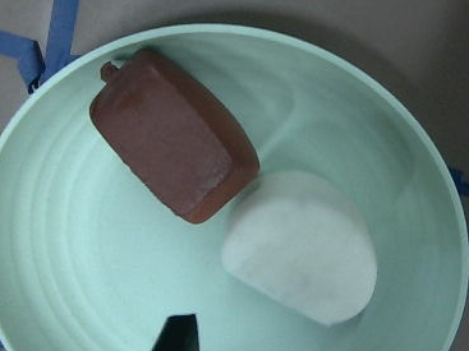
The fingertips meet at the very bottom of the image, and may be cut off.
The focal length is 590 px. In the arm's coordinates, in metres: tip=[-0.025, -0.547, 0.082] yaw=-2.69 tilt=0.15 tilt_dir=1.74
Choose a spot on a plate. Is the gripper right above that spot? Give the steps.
Plate: at (84, 262)
Where the gripper would land: (349, 233)
Offset right in the image: about -0.111 m
Offset up in the image: about -0.023 m
Image right, in the arm's axes = (cos(yaw), sin(yaw)) = (cos(-2.69), sin(-2.69)) = (-0.900, -0.436)
Image up, in the arm's axes = (-sin(yaw), cos(yaw)) = (0.436, -0.900)
Move = offset right * image right + offset up * image up = -0.111 * (-0.900, -0.436) + (-0.023) * (0.436, -0.900) = (0.090, 0.069) m
New position = tip + move = (-0.025, -0.547) + (0.090, 0.069) = (0.065, -0.478) m
Distance to move = sqrt(0.090^2 + 0.069^2) = 0.113 m
Lined up (within 0.02 m)? 0.113 >= 0.02, so no
